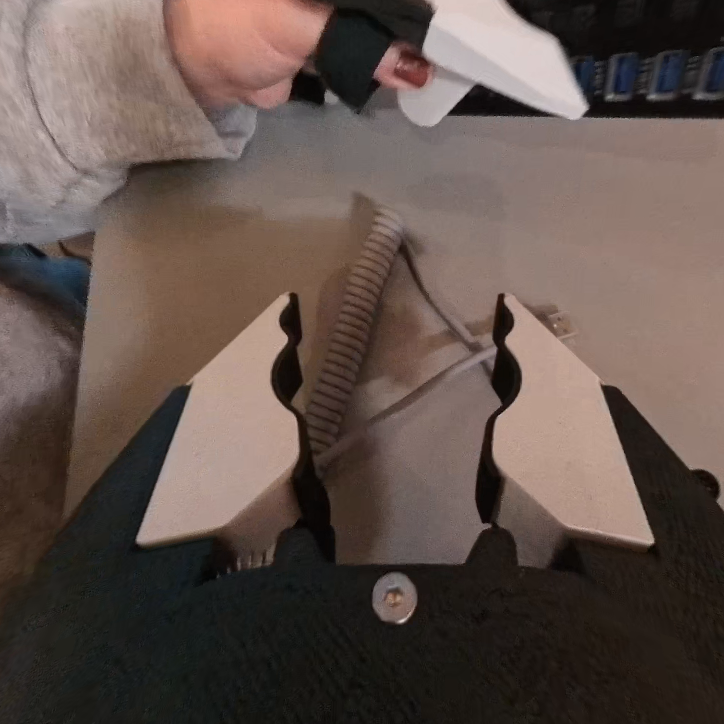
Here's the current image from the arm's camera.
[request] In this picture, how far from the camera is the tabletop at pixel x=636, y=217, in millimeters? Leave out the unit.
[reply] 183
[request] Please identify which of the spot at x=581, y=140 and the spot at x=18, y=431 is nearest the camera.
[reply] spot at x=581, y=140
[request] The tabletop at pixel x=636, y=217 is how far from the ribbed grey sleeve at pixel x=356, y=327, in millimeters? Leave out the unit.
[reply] 157
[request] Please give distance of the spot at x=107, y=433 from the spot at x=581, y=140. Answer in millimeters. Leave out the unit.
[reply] 289
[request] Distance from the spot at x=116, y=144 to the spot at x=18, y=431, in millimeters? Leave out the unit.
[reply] 165
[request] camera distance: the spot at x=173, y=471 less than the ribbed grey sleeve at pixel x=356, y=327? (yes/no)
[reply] yes
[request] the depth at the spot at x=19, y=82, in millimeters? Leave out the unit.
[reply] 184
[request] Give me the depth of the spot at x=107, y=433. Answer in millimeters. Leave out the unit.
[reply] 197
